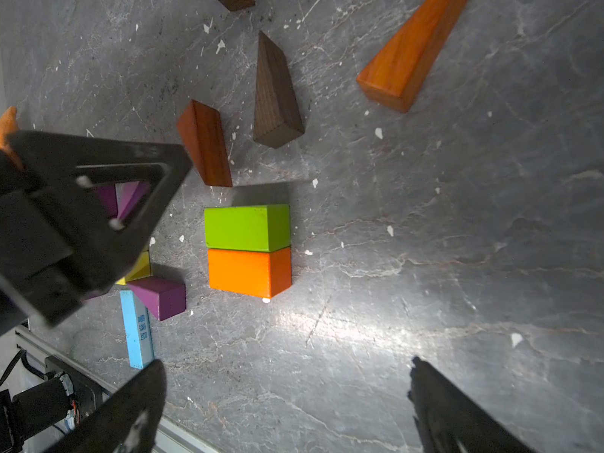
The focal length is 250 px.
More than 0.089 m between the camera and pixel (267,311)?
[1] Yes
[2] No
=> 1
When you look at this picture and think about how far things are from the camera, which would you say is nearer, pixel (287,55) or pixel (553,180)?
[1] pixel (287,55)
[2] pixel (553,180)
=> 2
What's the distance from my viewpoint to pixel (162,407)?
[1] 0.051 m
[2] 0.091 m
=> 2
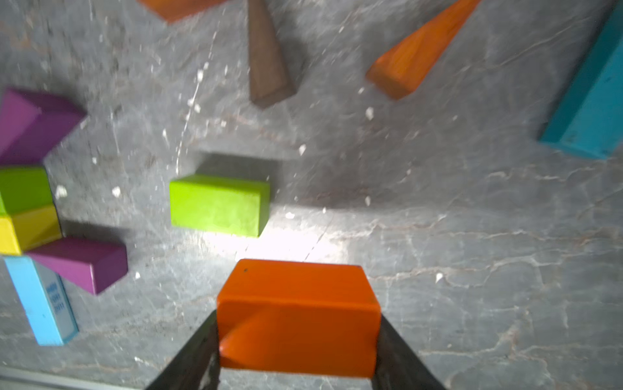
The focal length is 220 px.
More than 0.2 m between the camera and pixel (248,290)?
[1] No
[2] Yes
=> 1
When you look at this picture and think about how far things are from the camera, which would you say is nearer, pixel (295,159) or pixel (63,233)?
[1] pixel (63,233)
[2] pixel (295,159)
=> 2
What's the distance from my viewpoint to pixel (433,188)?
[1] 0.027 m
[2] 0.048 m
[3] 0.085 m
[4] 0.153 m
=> 4
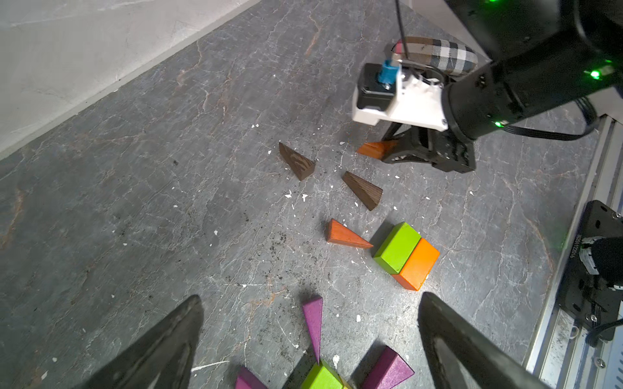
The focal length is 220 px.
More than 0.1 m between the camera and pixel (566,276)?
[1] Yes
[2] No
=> 1
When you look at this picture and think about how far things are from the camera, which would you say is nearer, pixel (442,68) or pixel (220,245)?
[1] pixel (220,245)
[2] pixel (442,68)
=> 1
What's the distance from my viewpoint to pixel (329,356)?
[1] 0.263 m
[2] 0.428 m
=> 1
